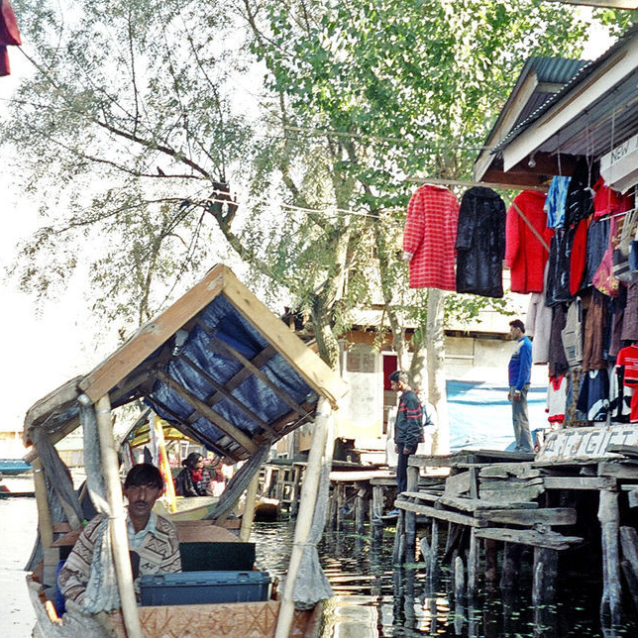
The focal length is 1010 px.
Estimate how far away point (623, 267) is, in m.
9.961
